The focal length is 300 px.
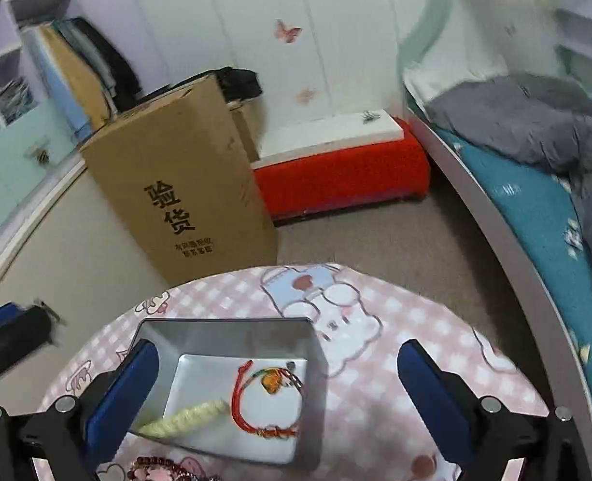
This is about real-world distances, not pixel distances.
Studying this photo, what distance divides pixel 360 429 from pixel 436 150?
1.18m

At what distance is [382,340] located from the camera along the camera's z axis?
0.22 meters

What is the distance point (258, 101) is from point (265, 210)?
57.4cm

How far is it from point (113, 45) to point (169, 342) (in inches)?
57.52

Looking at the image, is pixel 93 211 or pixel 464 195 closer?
pixel 93 211

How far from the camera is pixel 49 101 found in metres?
0.70

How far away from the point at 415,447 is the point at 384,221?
1263 millimetres

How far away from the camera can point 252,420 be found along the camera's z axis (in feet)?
0.64

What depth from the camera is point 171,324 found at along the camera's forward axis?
211 mm

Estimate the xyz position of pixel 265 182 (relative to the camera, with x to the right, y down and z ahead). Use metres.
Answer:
(-0.130, -0.252, 1.264)

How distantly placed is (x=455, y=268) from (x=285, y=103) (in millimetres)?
1092

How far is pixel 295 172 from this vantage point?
4.076 feet

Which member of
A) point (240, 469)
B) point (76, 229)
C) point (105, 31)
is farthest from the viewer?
point (105, 31)

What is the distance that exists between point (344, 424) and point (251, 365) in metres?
0.09

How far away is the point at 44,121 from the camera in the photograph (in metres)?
0.69

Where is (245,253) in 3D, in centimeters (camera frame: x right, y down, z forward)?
(-18.6, 4.8, 109.5)

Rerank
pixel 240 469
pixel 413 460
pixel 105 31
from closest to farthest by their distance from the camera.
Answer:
pixel 413 460 → pixel 240 469 → pixel 105 31

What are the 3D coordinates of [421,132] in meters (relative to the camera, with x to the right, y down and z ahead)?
(0.575, -0.496, 1.212)

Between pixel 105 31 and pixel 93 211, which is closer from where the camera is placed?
pixel 93 211

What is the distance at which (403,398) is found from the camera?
0.18 meters

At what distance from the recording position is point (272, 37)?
114.7cm

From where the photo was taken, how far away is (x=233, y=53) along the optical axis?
3.900ft

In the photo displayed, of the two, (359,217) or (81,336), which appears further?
(359,217)
